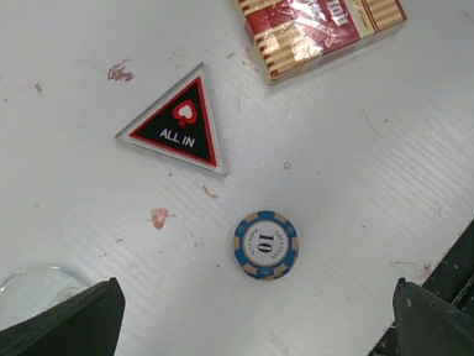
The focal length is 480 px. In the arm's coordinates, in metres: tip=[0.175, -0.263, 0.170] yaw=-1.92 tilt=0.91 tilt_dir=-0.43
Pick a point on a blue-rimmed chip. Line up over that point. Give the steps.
Blue-rimmed chip: at (264, 239)
Spot straight below the gripper: (242, 272)
Offset right in the image ≈ 0.014 m
Offset up in the image ≈ 0.021 m
Image right, in the arm's axes = (cos(yaw), sin(yaw)) = (cos(-1.92), sin(-1.92)) = (-0.342, -0.940)
Image up, in the arm's axes = (-sin(yaw), cos(yaw)) = (0.940, -0.342)
Move = offset right · image right + offset up · image up = 0.014 · (-0.342, -0.940) + 0.021 · (0.940, -0.342) = (0.015, -0.020) m
Target = tip + move = (0.175, -0.263) + (0.015, -0.020) = (0.190, -0.283) m
Length of the move = √(0.015² + (-0.020)²) = 0.025 m
Lined up already (within 0.02 m)? 0.025 ≥ 0.02, so no
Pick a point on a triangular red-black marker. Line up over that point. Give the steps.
Triangular red-black marker: at (177, 127)
Spot straight below the gripper: (242, 272)
Offset right in the image ≈ -0.039 m
Offset up in the image ≈ 0.088 m
Image right, in the arm's axes = (cos(yaw), sin(yaw)) = (cos(-1.92), sin(-1.92)) = (-0.342, -0.940)
Image up, in the arm's axes = (-sin(yaw), cos(yaw)) = (0.940, -0.342)
Move = offset right · image right + offset up · image up = -0.039 · (-0.342, -0.940) + 0.088 · (0.940, -0.342) = (0.096, 0.007) m
Target = tip + move = (0.175, -0.263) + (0.096, 0.007) = (0.271, -0.256) m
Length of the move = √(0.096² + 0.007²) = 0.096 m
Lined up already (within 0.02 m)? 0.096 ≥ 0.02, so no
